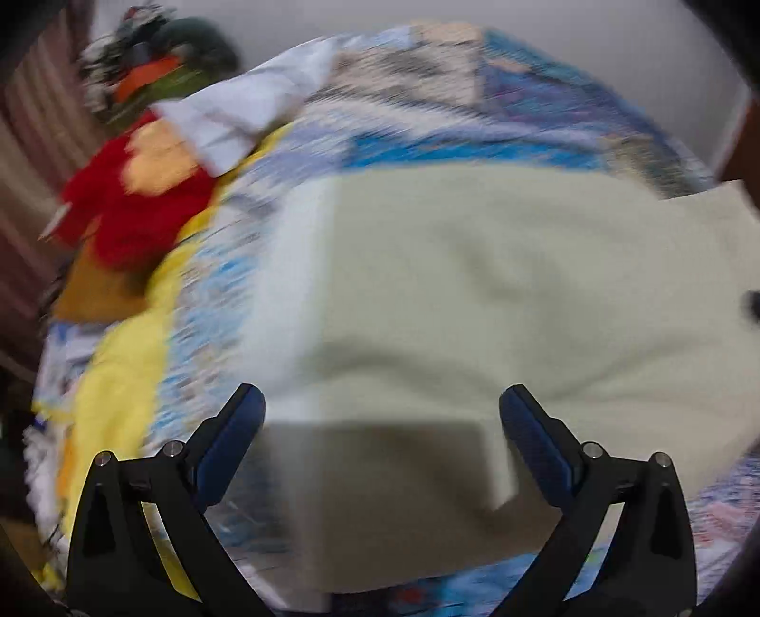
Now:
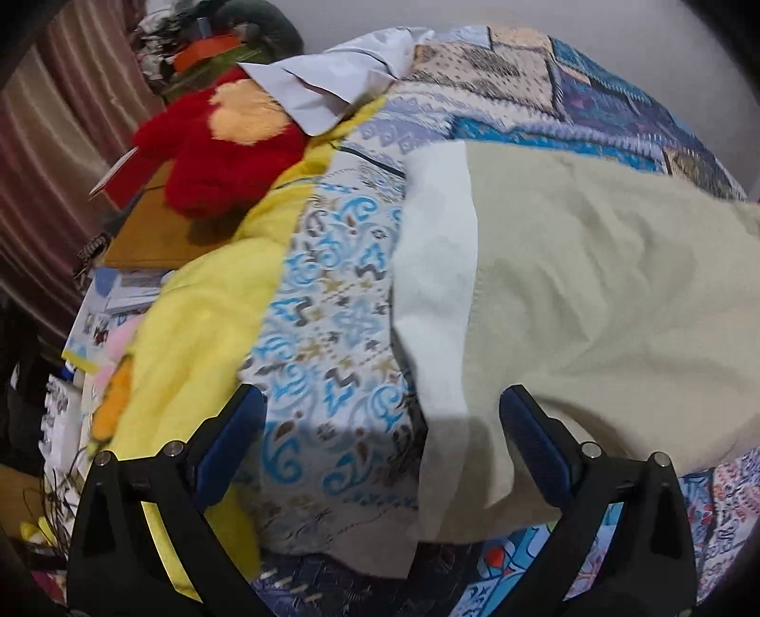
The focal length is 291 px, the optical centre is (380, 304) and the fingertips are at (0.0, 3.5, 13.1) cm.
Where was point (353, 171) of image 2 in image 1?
[233, 226]
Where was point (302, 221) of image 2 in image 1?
[180, 296]
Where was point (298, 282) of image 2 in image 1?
[177, 361]
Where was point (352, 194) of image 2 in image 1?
[226, 256]
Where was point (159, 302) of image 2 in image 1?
[85, 378]
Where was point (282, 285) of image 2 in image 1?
[166, 364]
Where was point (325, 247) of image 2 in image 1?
[197, 322]
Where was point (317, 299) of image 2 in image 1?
[192, 377]
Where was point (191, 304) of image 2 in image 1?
[107, 381]
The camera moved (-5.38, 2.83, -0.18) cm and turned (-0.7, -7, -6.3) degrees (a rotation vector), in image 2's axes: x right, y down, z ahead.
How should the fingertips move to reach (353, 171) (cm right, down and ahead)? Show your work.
In image 1: (233, 226)
Lens distortion: too large to triangulate
Depth by eye ≈ 18.4 cm
Right of the camera ≈ -1.8 cm
Down from the camera ≈ -9.2 cm
Offset = (right, down, depth) − fingertips = (-1.8, -9.2, 18.4) − (0.0, 3.5, 13.1) = (-1.8, -12.7, 5.3) cm
Between the fingers? no
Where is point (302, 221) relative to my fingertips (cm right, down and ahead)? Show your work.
In image 1: (180, 296)
Lens distortion: too large to triangulate
Depth by eye ≈ 15.4 cm
Right of the camera ≈ -4.3 cm
Down from the camera ≈ -4.7 cm
Offset = (right, down, depth) − fingertips = (-4.3, -4.7, 15.4) − (0.0, 3.5, 13.1) = (-4.3, -8.2, 2.3) cm
Between the fingers? no
